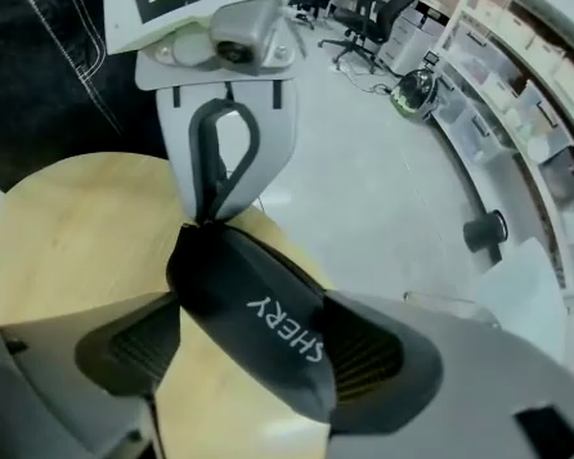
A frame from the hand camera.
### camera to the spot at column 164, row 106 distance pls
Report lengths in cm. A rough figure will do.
9 cm

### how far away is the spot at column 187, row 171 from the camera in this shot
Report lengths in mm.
113 mm

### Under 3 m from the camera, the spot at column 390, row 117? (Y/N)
Y

